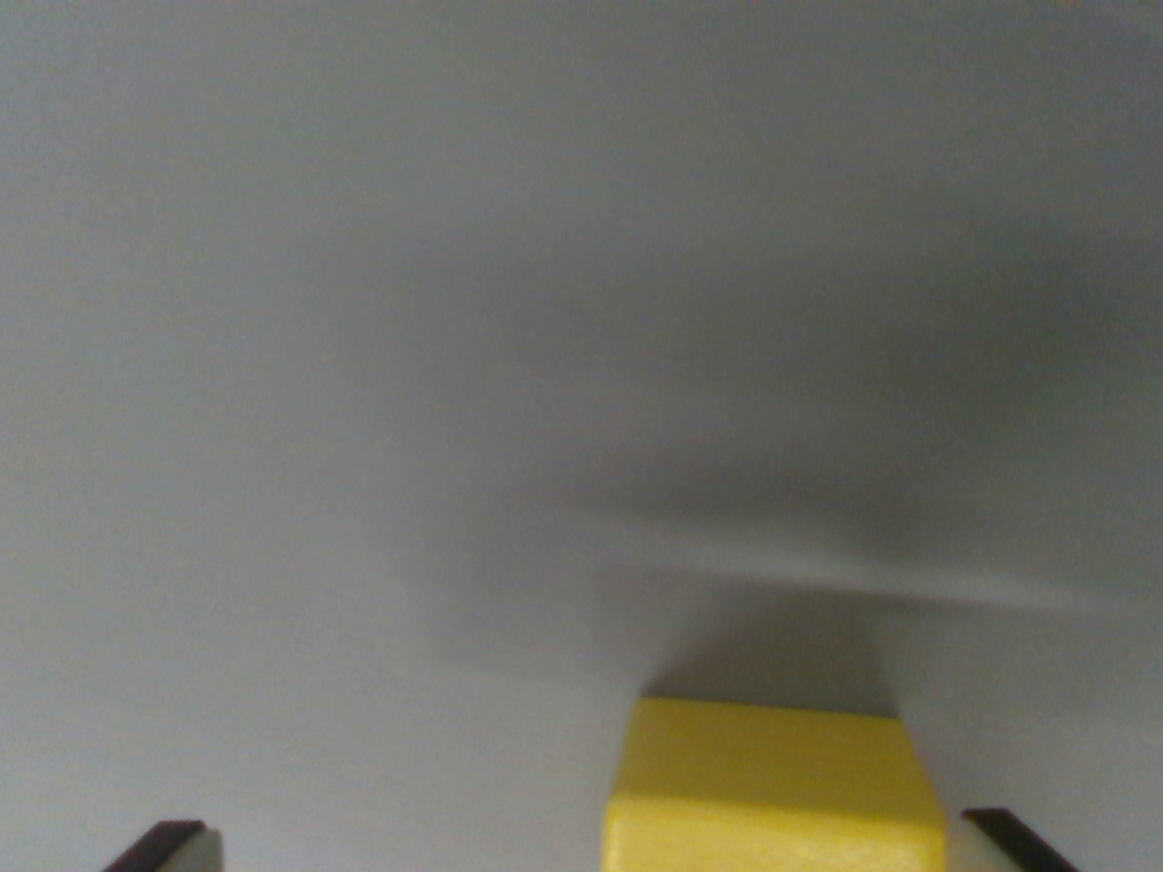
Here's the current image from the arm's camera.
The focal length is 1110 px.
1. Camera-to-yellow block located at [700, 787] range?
5.9 in
